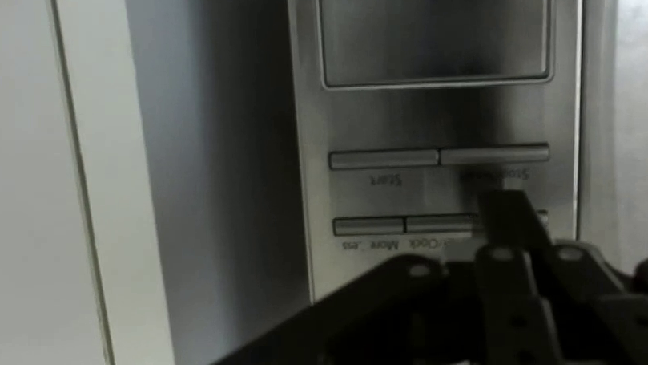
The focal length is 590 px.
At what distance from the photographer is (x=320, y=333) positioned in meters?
0.10

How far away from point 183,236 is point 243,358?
10.6 cm

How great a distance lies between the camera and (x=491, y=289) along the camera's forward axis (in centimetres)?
10.8

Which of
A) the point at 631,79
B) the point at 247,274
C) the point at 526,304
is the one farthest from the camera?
the point at 247,274

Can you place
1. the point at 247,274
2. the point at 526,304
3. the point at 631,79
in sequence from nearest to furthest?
the point at 526,304 < the point at 631,79 < the point at 247,274

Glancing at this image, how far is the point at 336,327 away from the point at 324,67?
93 mm

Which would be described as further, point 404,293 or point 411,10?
point 411,10

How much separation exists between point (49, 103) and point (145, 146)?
0.03 m

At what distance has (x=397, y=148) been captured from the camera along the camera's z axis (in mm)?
177

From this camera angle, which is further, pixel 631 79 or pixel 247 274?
pixel 247 274

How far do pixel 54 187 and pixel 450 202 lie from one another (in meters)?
0.12

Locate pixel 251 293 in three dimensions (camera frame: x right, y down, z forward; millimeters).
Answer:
(-31, 48, 264)

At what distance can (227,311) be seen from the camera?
0.775ft

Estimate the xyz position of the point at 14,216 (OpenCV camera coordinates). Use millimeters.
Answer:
(-89, 10, 183)

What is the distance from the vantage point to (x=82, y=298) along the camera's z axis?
187 mm

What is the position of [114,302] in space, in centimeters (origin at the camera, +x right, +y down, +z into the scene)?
(-6.2, 3.6, 18.6)

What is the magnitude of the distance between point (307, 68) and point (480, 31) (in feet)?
0.17

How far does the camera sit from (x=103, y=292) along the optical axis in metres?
0.19

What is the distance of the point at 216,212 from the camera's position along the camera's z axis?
0.745ft

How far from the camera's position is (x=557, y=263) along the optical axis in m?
0.12

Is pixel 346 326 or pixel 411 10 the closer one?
pixel 346 326

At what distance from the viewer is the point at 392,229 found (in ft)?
0.60

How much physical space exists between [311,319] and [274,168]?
0.652 feet
